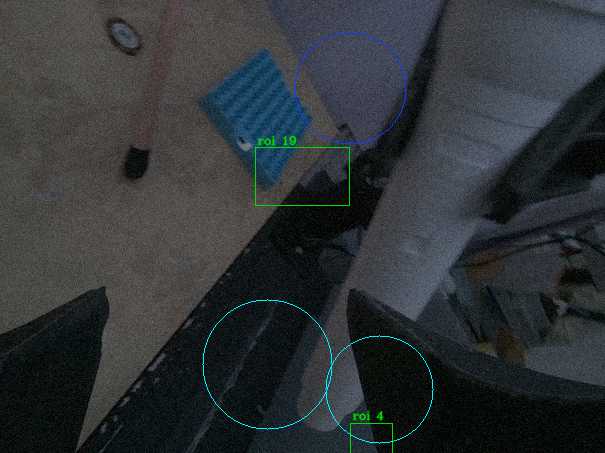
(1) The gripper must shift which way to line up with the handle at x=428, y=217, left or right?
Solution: Right
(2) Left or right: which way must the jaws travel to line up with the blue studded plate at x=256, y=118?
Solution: Right
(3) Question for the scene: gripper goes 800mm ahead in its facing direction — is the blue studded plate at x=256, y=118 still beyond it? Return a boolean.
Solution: False
